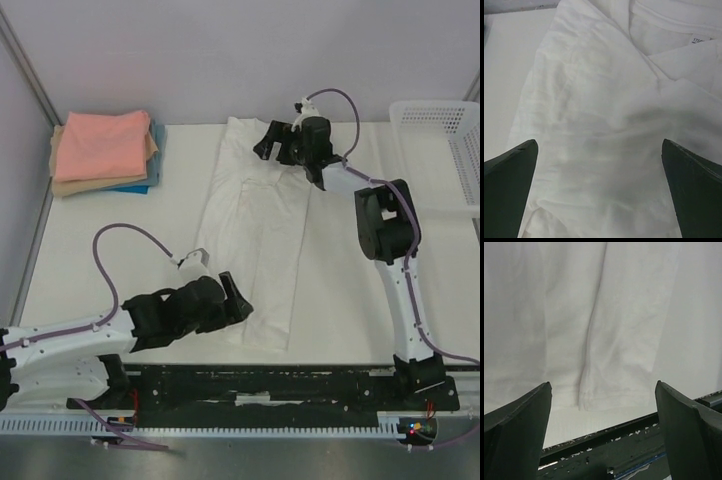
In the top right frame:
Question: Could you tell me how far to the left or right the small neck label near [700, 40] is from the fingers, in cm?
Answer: It comes to 7.8 cm to the right.

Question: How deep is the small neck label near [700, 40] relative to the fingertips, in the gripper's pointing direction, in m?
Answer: 0.070 m forward.

